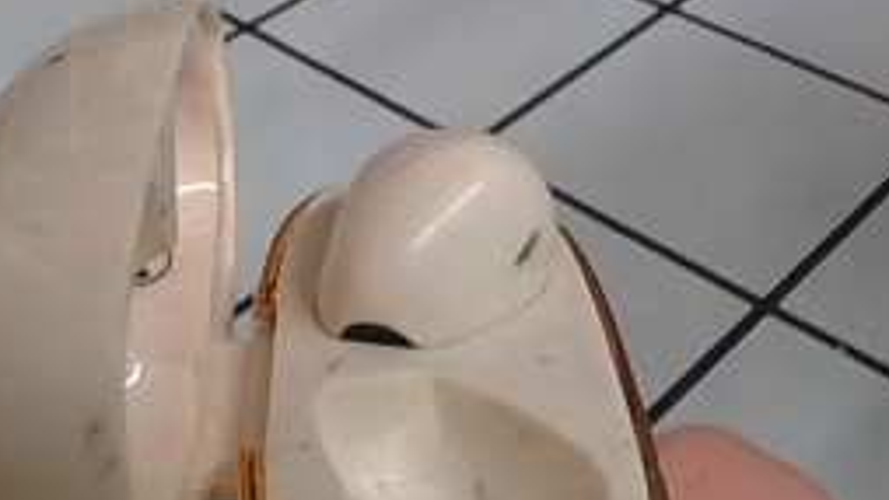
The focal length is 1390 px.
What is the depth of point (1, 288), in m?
0.066
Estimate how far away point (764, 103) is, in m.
0.419
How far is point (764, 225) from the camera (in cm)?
37.5
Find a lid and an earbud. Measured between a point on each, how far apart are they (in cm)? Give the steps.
Lid: pixel (61, 368), depth ≈ 6.4 cm
Earbud: pixel (449, 232), depth ≈ 8.6 cm
Offset across the image ≈ 1.9 cm
Depth offset = 8.6 − 6.4 = 2.2 cm
Distance = √(offset across the image² + depth offset²) = √(1.9² + 2.2²) = 2.9 cm
